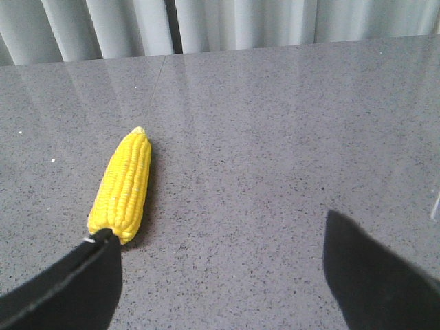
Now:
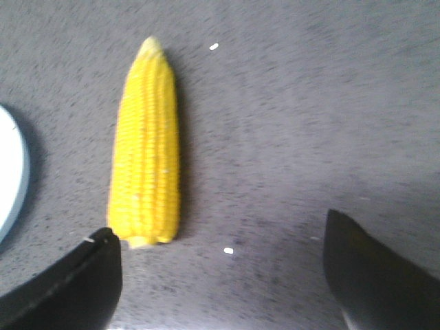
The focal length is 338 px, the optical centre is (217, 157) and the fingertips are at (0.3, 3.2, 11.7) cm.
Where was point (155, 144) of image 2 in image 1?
[133, 174]
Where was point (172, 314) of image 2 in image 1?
[124, 297]
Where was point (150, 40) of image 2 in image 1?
[139, 128]
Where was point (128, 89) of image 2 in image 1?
[119, 147]
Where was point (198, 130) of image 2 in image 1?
[163, 182]
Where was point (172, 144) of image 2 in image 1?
[144, 179]
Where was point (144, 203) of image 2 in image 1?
[119, 203]
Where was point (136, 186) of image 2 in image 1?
[115, 193]
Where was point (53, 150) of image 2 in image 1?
[50, 195]
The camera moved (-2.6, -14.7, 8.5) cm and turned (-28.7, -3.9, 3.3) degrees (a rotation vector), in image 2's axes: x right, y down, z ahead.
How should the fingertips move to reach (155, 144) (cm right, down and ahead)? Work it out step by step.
Same point in image 1: (133, 174)
Lens distortion: small
Corrected for the turn = (133, 174) rotated by (28.7, 3.9, -3.3) degrees = (146, 0)
Disparity in y = 0 − 144 = -144 px
Pixels from centre = 0 − 157 = -157 px
Depth = (focal length × move down − pixels from centre × move ahead) / disparity = (338 × (-14.7) − (-157) × 8.5) / (-144) = (-4968.6 − (-1334.5)) / (-144) = -3634.1 / (-144) = 25.2 cm
Right of the camera = (x − centre x) × depth / focal length = (155 − 217) × 25.2 / 338 = -4.6 cm
Down from the camera = (y − centre y) × depth / focal length = (144 − 157) × 25.2 / 338 = -1.0 cm
Offset = (right, down, depth) − fingertips = (-4.6, -1.0, 25.2) − (0.3, 3.2, 11.7) = (-4.9, -4.2, 13.5) cm
If I closed now, would that point be between the fingertips? no
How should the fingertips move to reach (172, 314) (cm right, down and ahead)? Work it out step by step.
Same point in image 1: (124, 297)
Lens distortion: small
Corrected for the turn = (124, 297) rotated by (28.7, 3.9, -3.3) degrees = (157, 124)
Disparity in y = 124 − 314 = -190 px
Pixels from centre = 124 − 157 = -33 px
Depth = (focal length × move down − pixels from centre × move ahead) / disparity = (338 × (-14.7) − (-33) × 8.5) / (-190) = (-4968.6 − (-280.5)) / (-190) = -4688.1 / (-190) = 24.7 cm
Right of the camera = (x − centre x) × depth / focal length = (172 − 217) × 24.7 / 338 = -3.3 cm
Down from the camera = (y − centre y) × depth / focal length = (314 − 157) × 24.7 / 338 = 11.5 cm
Offset = (right, down, depth) − fingertips = (-3.3, 11.5, 24.7) − (0.3, 3.2, 11.7) = (-3.6, 8.3, 13.0) cm
If I closed now, would that point be between the fingertips? no
